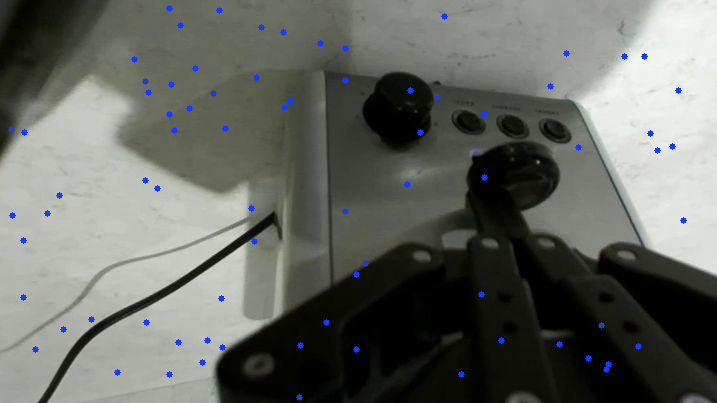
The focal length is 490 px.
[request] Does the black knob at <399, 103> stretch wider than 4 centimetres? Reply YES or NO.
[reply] NO.
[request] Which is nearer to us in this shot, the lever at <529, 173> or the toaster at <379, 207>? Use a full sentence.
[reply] Looking at the lever at <529, 173> and the toaster at <379, 207>, the camera sits closer to the lever.
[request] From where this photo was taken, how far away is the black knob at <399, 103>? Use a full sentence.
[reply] The camera is separated from the black knob at <399, 103> by 19.4 centimetres.
